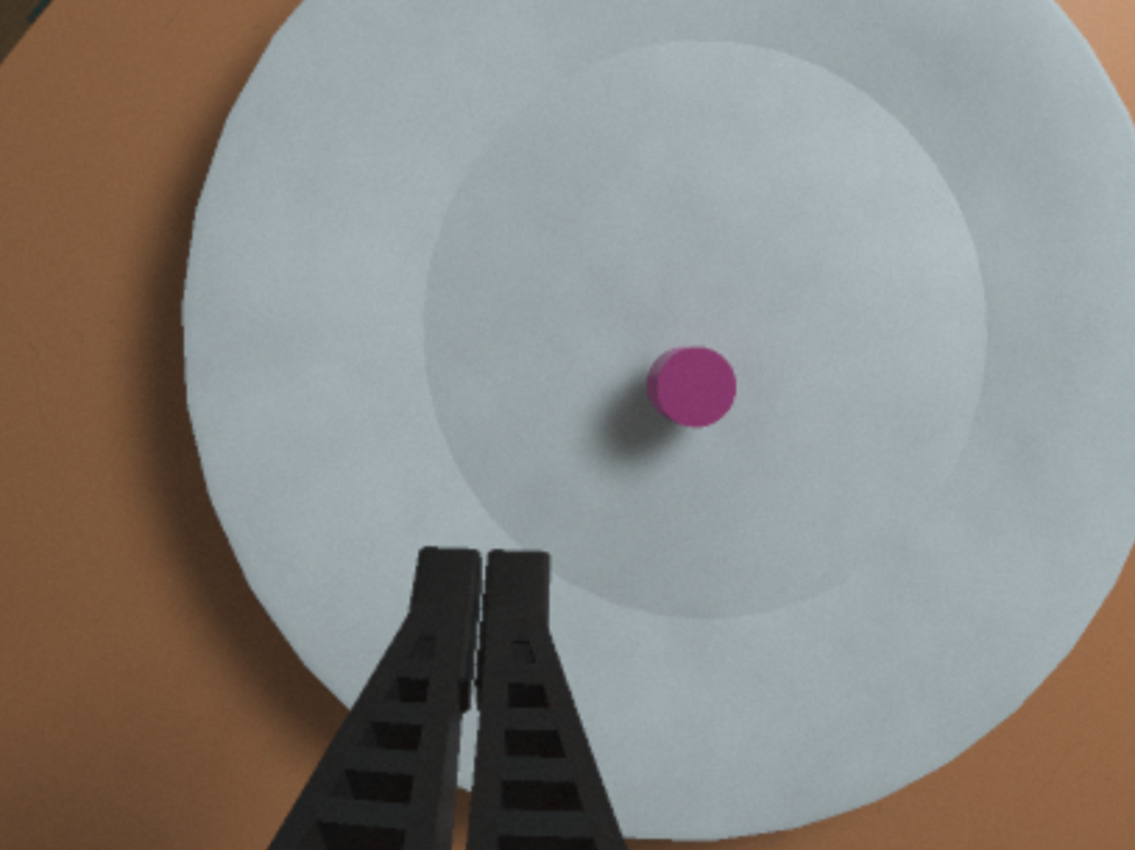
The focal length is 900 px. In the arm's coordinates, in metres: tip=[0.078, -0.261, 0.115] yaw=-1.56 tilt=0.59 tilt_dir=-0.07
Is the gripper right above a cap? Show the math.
Cap: at (692, 385)
Where the gripper would land: (496, 476)
Offset right in the picture ~ 0.046 m
Offset up in the picture ~ 0.025 m
Picture right, in the arm's axes = (cos(yaw), sin(yaw)) = (cos(-1.56), sin(-1.56)) = (0.011, -1.000)
Picture up, in the arm's axes = (-sin(yaw), cos(yaw)) = (1.000, 0.011)
Move = offset right * picture right + offset up * picture up = 0.046 * (0.011, -1.000) + 0.025 * (1.000, 0.011) = (0.026, -0.046) m
New position = tip + move = (0.078, -0.261) + (0.026, -0.046) = (0.104, -0.307) m
Length of the move = sqrt(0.026**2 + (-0.046)**2) = 0.053 m
Lined up (within 0.02 m)? 0.053 >= 0.02, so no
